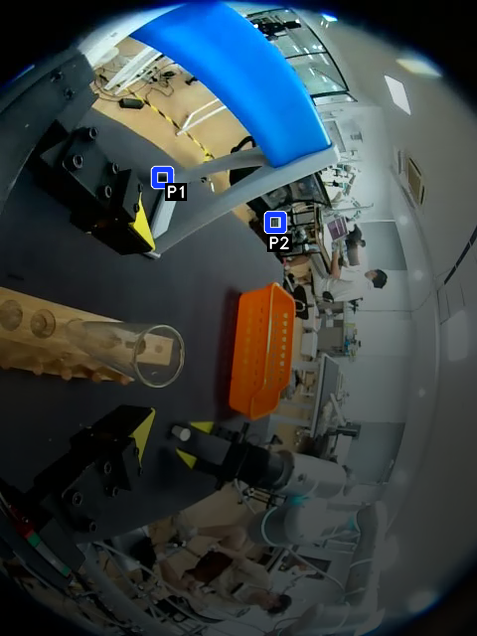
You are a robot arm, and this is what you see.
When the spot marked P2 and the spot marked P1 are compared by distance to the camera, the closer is the spot marked P1.
